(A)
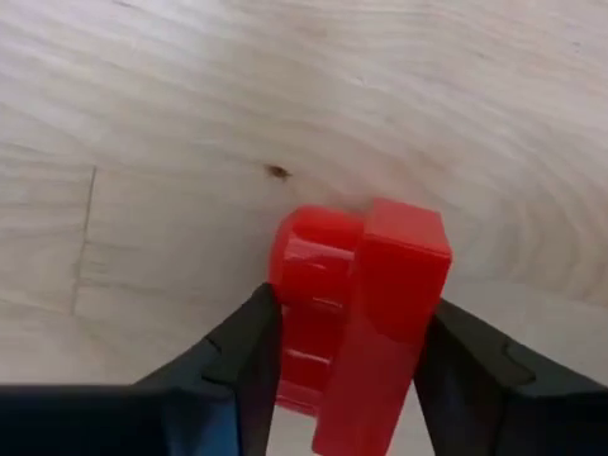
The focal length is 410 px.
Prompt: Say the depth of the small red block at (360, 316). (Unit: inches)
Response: Somewhere near 3.5 inches.

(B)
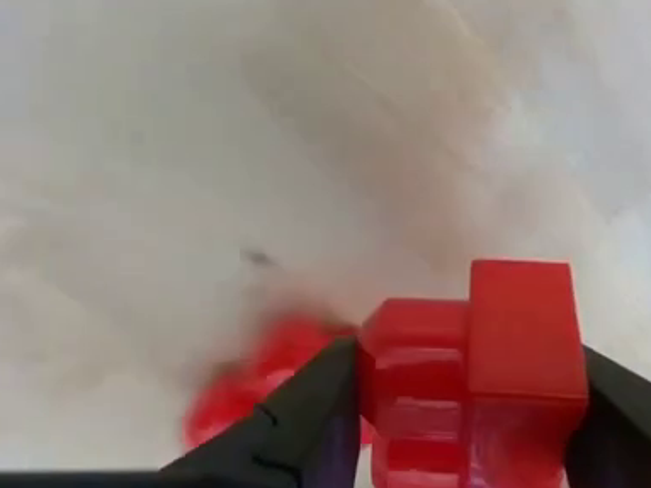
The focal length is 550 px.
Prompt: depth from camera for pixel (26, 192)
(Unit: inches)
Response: Depth: 6.0 inches.

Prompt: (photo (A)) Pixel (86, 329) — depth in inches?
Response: 4.9 inches.

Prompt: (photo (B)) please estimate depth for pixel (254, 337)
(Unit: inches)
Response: Around 7.1 inches.

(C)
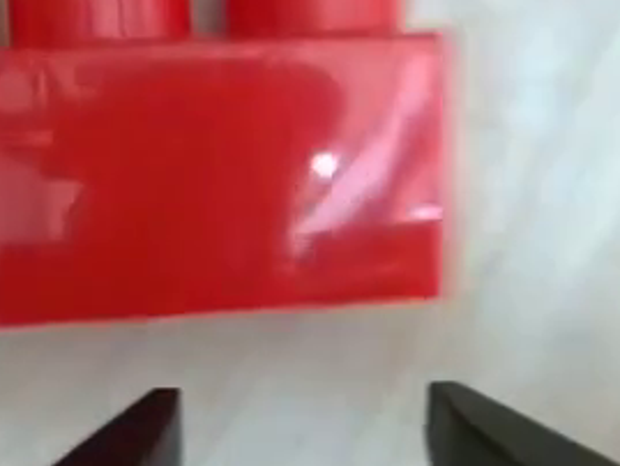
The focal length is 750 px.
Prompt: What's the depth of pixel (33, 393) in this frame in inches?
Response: Depth: 5.1 inches.

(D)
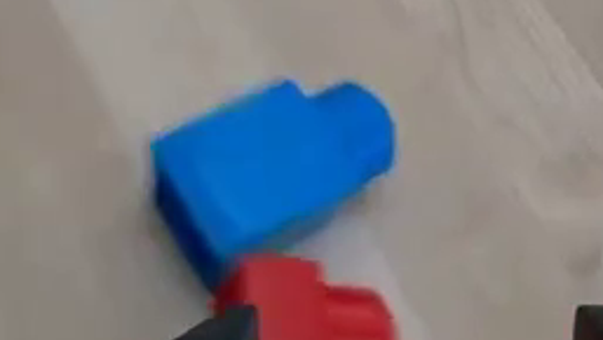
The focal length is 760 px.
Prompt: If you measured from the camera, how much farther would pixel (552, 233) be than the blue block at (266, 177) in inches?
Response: Pixel (552, 233) sits 1.7 inches further back.

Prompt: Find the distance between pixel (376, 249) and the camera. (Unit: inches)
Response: It's 8.1 inches away.

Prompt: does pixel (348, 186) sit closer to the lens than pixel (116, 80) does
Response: Yes.

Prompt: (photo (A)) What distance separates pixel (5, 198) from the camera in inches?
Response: Roughly 4.3 inches.

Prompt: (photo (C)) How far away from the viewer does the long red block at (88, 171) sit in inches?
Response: It's about 3.7 inches away.

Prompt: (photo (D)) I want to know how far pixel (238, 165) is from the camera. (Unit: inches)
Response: It's roughly 6.8 inches from the lens.

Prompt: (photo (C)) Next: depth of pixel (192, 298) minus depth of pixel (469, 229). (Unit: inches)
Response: Just about -1.7 inches.

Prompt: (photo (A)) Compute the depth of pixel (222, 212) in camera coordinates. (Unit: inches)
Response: About 4.5 inches.

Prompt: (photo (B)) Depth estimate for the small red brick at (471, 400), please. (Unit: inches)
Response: About 3.2 inches.

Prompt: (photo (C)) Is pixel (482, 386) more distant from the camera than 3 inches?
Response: Yes.

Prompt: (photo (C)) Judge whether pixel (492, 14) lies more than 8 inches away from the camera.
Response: No.

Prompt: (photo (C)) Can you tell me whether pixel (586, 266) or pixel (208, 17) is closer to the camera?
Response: The nearer one is pixel (208, 17).

